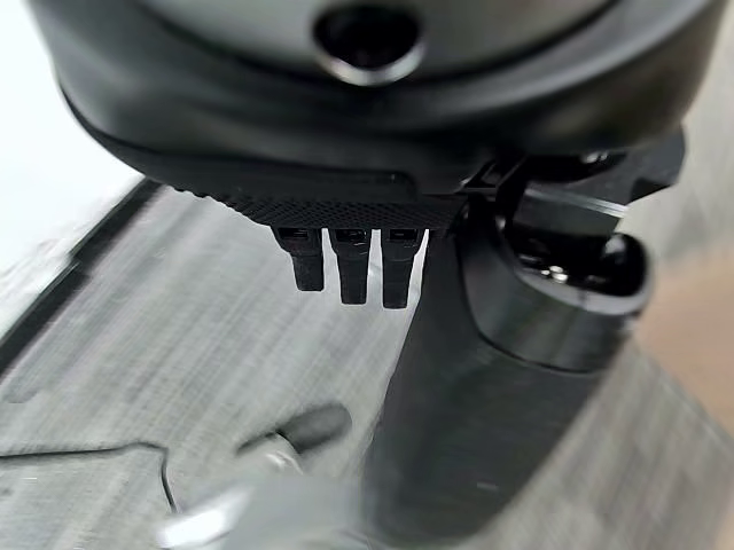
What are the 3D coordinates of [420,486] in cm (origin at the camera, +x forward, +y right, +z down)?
(8.9, 0.9, 5.1)

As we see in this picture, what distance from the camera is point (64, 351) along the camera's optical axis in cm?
51.6

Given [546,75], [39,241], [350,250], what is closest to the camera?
[546,75]

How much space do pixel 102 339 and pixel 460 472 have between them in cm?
62.6

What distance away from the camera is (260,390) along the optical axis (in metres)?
0.529

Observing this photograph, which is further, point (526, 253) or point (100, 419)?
point (100, 419)

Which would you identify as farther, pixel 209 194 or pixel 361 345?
pixel 361 345

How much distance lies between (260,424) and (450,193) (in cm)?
54.0

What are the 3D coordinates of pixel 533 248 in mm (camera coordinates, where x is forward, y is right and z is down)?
(65, 28, -8)

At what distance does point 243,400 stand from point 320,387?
0.115 m

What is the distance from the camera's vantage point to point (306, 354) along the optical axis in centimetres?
54.8

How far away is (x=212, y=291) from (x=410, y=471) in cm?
54.6

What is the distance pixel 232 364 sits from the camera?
0.534m

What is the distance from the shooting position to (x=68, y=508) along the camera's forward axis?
474 mm

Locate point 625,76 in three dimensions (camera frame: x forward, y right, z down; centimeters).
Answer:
(4.1, 2.9, -2.5)

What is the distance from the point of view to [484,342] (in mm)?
70

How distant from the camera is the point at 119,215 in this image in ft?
1.787

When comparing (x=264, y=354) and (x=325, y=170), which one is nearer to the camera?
(x=325, y=170)

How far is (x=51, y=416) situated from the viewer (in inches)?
19.53

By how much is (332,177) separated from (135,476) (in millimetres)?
619

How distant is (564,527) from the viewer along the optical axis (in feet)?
1.795

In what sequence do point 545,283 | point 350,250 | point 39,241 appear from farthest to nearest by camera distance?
1. point 39,241
2. point 350,250
3. point 545,283

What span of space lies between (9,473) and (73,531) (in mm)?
126
